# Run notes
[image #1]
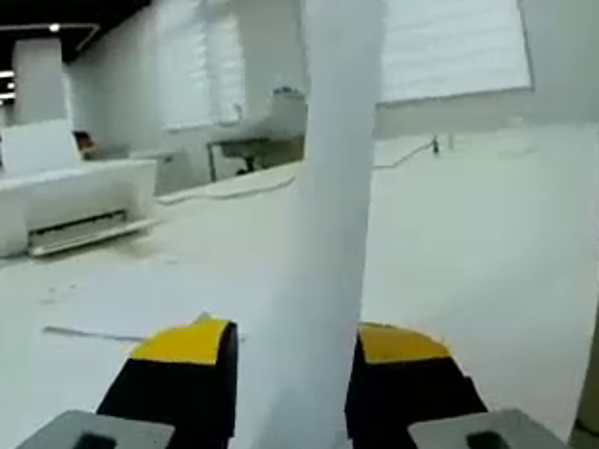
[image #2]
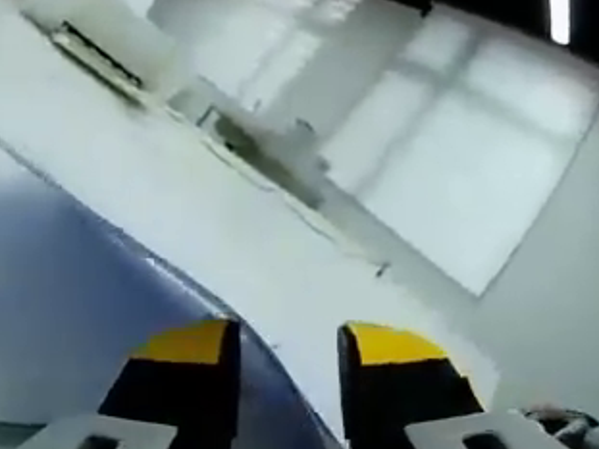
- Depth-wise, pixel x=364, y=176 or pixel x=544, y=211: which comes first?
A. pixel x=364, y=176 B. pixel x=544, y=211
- B.
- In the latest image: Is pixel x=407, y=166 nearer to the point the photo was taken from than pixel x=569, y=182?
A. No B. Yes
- A.
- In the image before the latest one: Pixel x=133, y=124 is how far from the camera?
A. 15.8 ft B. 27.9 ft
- A.
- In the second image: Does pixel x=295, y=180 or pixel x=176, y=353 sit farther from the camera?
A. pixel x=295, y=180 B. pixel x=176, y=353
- A.
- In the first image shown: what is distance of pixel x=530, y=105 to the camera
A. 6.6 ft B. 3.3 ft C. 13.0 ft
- A.
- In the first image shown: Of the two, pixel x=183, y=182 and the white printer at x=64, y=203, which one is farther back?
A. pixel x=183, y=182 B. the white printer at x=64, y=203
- A.
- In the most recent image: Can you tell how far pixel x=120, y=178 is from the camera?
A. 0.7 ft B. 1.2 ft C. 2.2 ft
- B.
